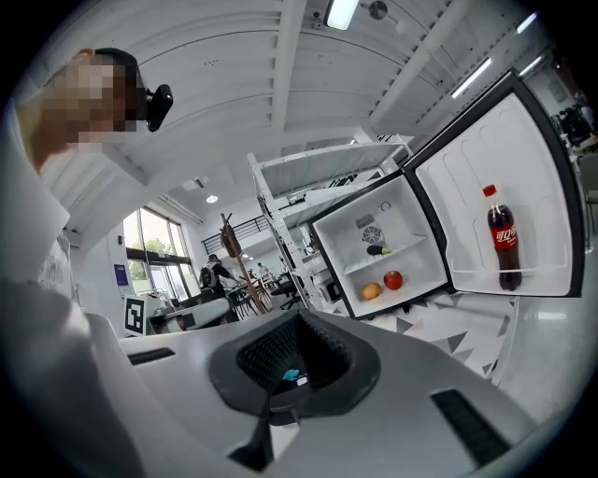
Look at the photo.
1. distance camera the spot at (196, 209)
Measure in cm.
558.4 cm.
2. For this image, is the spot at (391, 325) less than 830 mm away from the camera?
Yes.
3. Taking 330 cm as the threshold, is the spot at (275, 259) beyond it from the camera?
Yes.
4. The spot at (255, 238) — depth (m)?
6.467 m.
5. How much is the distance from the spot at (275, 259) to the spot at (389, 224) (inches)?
234.5 in.
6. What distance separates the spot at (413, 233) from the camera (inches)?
20.9 in.
